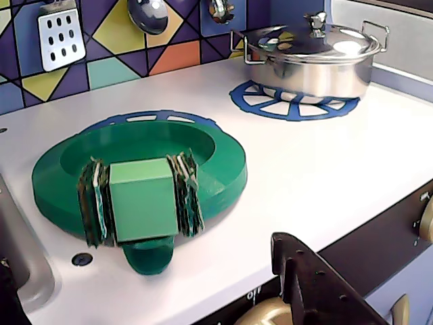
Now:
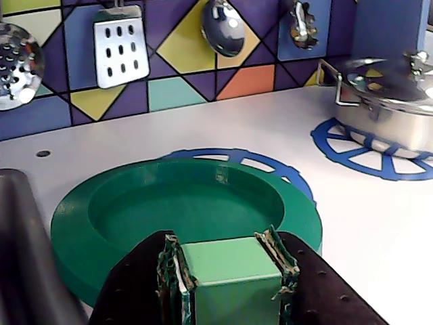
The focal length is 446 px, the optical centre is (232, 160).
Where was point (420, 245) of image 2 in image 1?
[310, 162]
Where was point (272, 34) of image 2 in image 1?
[194, 13]
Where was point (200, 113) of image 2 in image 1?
[134, 87]
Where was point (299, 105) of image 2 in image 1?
[223, 73]
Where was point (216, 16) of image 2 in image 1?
[139, 1]
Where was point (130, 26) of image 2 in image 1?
[67, 16]
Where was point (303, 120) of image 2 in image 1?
[224, 84]
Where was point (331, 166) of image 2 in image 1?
[244, 115]
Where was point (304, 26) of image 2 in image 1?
[221, 3]
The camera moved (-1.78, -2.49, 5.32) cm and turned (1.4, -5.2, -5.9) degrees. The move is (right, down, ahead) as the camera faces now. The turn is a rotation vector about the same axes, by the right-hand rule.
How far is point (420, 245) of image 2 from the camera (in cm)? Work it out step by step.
Same point in image 1: (310, 162)
Lens distortion: too large to triangulate
Estimated depth ≈ 19.1 cm
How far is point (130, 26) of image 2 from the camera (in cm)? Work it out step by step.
Same point in image 1: (67, 16)
Lens distortion: too large to triangulate
Estimated depth ≈ 28.4 cm
